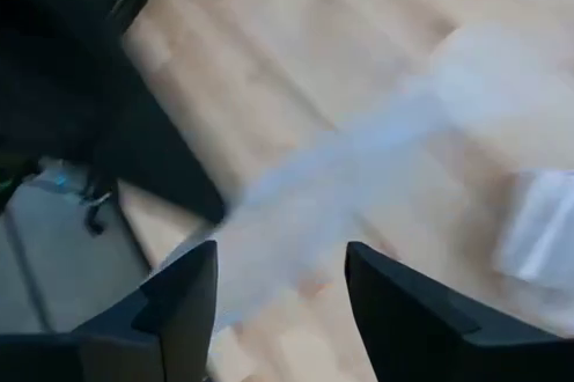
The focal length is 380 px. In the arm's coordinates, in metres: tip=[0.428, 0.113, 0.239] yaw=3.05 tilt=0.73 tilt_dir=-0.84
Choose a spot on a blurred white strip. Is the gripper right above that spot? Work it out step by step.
Blurred white strip: at (336, 180)
Where the gripper would land: (420, 242)
Gap right in the image: about -0.073 m
Gap up in the image: about 0.058 m
Image right, in the arm's axes = (cos(yaw), sin(yaw)) = (cos(3.05), sin(3.05)) = (-0.996, 0.091)
Image up, in the arm's axes = (-sin(yaw), cos(yaw)) = (-0.091, -0.996)
Move = gap right * image right + gap up * image up = -0.073 * (-0.996, 0.091) + 0.058 * (-0.091, -0.996) = (0.067, -0.064) m
Goal = tip + move = (0.428, 0.113) + (0.067, -0.064) = (0.495, 0.049) m
Length of the move = sqrt(0.067^2 + (-0.064)^2) = 0.093 m
Lined up (within 0.02 m)? 0.093 >= 0.02, so no
